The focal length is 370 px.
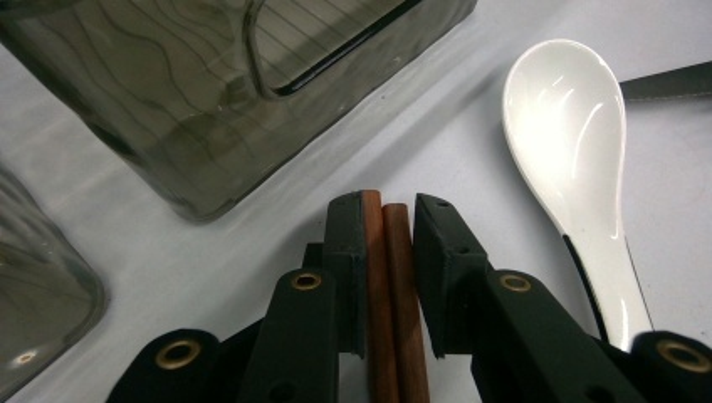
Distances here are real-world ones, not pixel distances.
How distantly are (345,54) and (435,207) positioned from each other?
5.3cm

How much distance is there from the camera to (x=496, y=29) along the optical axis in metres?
0.16

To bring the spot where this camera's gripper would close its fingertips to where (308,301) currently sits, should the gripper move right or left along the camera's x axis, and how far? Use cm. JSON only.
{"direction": "left", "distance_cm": 1.8}

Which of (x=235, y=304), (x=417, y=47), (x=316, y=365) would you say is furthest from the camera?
(x=417, y=47)

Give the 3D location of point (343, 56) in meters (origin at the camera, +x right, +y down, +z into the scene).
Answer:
(-0.004, -0.042, 0.107)

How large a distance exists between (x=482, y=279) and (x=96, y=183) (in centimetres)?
12.2

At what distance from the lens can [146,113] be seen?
0.07 m

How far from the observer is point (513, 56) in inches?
5.91

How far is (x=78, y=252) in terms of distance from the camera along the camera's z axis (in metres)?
0.11

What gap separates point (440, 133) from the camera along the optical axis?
0.436 feet

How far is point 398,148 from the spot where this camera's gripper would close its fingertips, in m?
0.03

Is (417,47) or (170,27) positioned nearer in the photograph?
(170,27)

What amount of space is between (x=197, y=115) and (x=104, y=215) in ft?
0.20

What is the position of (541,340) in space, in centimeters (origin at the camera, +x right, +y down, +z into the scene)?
(2.7, 2.0, 5.3)

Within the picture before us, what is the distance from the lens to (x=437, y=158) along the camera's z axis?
128 mm

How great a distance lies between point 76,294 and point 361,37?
10.4 cm

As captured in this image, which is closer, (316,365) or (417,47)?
(316,365)

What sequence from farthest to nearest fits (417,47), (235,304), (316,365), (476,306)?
(417,47) → (235,304) → (476,306) → (316,365)

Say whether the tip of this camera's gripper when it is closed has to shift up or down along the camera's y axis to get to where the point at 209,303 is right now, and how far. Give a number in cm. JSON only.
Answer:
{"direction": "down", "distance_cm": 2.2}

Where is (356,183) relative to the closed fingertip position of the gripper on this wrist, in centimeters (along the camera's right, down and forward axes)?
(-0.9, -1.3, 1.0)

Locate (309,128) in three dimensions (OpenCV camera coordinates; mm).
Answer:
(-15, -24, 120)

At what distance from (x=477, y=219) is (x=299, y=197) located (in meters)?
0.06

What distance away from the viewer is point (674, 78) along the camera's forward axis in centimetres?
14.4

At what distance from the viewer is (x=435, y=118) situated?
135 millimetres

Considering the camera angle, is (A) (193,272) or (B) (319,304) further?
(A) (193,272)

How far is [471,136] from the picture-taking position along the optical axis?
133 mm

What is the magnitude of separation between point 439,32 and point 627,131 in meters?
0.08
